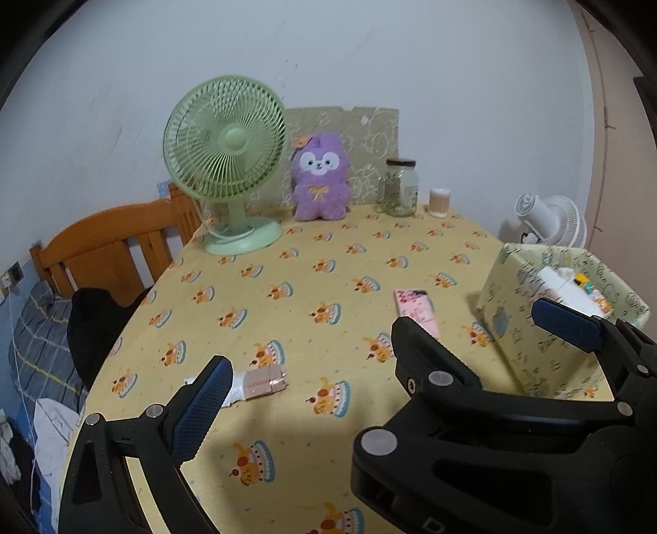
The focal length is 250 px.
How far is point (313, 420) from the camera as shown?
186 mm

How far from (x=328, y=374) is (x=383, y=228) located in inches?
14.99

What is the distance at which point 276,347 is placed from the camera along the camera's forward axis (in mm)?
258

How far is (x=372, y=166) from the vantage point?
626 mm

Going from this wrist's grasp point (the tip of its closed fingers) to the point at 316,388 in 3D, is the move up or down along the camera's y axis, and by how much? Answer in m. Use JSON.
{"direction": "down", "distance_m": 0.056}

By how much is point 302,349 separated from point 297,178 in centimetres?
44.6

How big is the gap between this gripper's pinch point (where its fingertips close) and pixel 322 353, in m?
0.123

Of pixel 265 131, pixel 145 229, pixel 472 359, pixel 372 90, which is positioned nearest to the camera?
pixel 472 359

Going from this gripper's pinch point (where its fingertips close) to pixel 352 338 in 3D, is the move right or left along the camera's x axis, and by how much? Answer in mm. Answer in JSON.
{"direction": "right", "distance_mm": 23}

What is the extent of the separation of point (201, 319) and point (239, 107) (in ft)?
1.057

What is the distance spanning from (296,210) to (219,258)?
22.6cm

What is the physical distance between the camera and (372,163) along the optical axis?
0.622 m

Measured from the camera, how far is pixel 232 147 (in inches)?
12.48

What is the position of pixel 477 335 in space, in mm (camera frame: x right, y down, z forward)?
(167, 55, 252)

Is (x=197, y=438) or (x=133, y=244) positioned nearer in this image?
(x=197, y=438)

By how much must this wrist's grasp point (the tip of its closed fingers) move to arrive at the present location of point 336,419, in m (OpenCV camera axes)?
(0.005, 0.073, 0.056)

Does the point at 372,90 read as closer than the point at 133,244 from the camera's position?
Yes

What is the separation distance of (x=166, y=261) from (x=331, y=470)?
74.9 cm

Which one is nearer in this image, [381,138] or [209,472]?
[209,472]

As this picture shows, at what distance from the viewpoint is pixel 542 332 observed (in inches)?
6.16

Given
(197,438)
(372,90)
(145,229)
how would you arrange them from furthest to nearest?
(145,229)
(372,90)
(197,438)

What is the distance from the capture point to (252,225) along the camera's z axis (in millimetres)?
517

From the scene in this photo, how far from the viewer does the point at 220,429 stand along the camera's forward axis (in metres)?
0.176

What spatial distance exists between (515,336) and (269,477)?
0.248 metres

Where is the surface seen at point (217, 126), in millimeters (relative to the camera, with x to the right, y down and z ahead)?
(-172, -243, 298)

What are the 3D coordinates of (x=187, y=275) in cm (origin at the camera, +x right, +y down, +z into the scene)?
(-25.4, -2.1, 39.6)

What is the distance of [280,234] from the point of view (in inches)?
20.26
